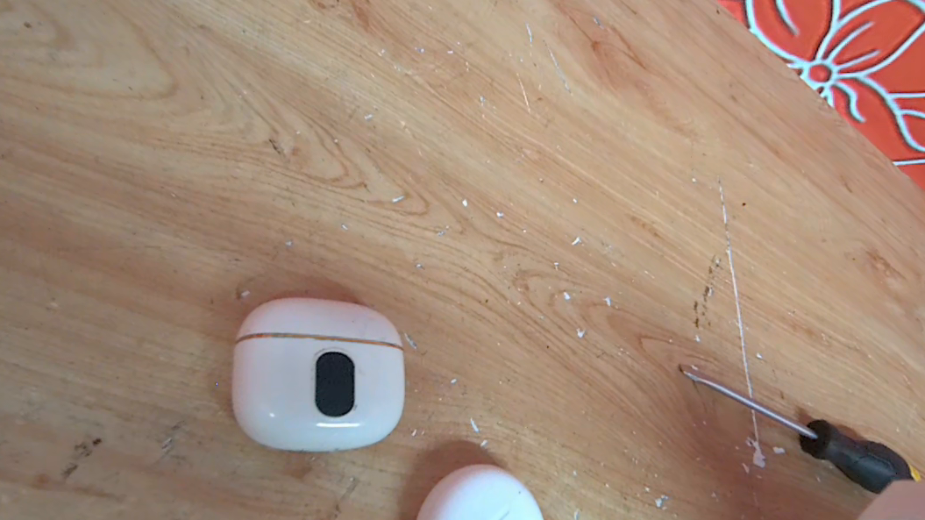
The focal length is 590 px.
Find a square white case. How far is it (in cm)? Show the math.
Location: (316, 375)
Opposite edges: (232, 374), (404, 374)
Span in pixels = 404 - 232 = 172 px
Real span ≈ 5.3 cm
Distance = focal length · real span / span in pixels = 590 · 5.3 / 172 = 18.2 cm
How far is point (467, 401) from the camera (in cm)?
23.5
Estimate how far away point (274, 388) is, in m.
0.174
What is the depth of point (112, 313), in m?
0.177
